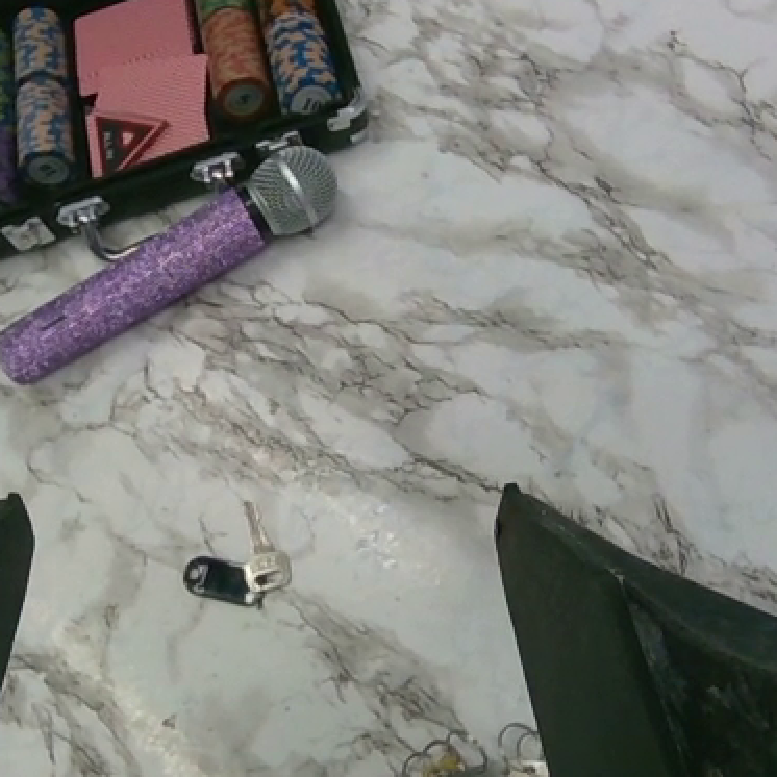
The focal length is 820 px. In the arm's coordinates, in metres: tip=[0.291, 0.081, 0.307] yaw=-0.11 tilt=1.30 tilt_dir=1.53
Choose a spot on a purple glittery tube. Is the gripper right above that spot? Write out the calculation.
Purple glittery tube: at (217, 236)
Going straight down, the gripper lands at: (419, 680)
Gap right in the image ≈ -0.101 m
Gap up in the image ≈ 0.256 m
Image right, in the arm's axes = (cos(yaw), sin(yaw)) = (cos(-0.11), sin(-0.11)) = (0.994, -0.110)
Image up, in the arm's axes = (-sin(yaw), cos(yaw)) = (0.110, 0.994)
Move = gap right * image right + gap up * image up = -0.101 * (0.994, -0.110) + 0.256 * (0.110, 0.994) = (-0.072, 0.266) m
New position = tip + move = (0.291, 0.081) + (-0.072, 0.266) = (0.219, 0.347) m
Length of the move = sqrt((-0.072)^2 + 0.266^2) = 0.276 m
Lined up (within 0.02 m)? 0.276 >= 0.02, so no
